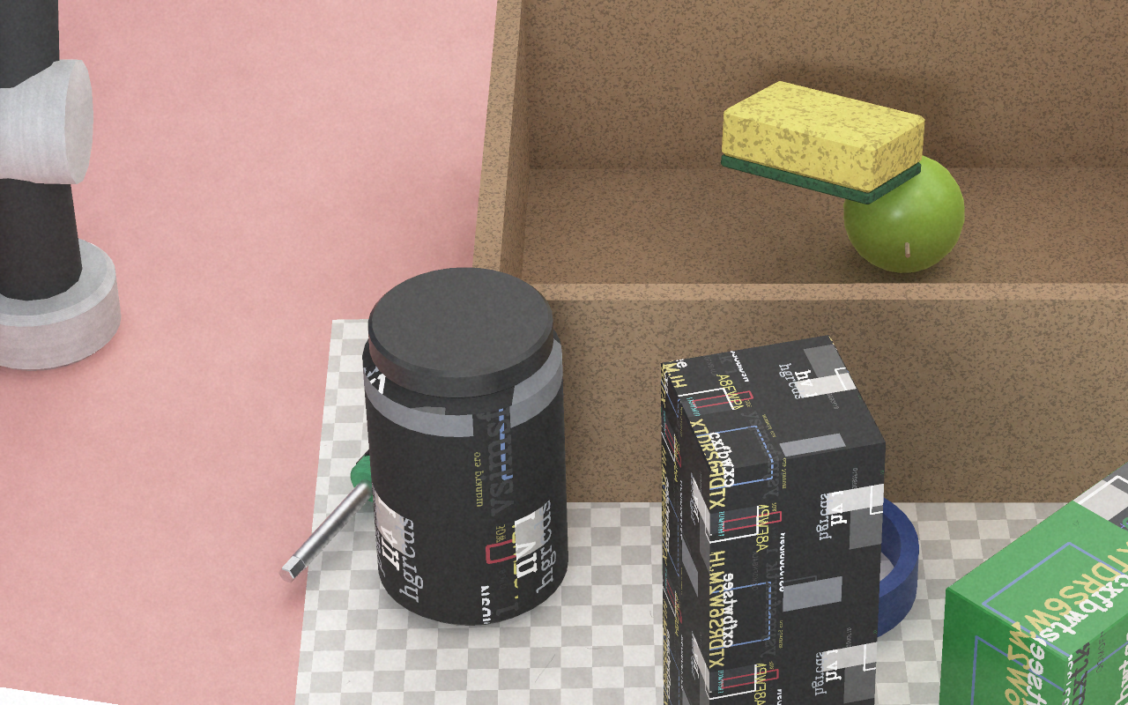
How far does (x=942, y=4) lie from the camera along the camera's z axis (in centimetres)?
173.2

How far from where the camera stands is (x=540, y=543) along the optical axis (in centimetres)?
148.4

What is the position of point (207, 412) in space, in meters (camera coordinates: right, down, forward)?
(-0.179, 0.030, 1.637)

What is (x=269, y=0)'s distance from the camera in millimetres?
1964

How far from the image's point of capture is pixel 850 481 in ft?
4.273

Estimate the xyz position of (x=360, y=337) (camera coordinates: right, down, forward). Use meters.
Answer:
(-0.105, -0.008, 1.685)

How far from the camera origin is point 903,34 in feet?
5.722

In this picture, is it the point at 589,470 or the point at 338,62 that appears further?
the point at 338,62

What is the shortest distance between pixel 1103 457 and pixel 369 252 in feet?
1.395

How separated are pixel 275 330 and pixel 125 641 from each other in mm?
246

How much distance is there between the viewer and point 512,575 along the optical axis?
1.483m

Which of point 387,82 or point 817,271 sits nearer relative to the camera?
point 817,271

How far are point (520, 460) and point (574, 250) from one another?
30.9 centimetres

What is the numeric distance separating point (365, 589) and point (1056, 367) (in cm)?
33.8

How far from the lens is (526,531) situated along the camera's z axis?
1473 mm

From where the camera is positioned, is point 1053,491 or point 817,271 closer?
point 1053,491

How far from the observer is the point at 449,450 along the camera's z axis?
1.434 m
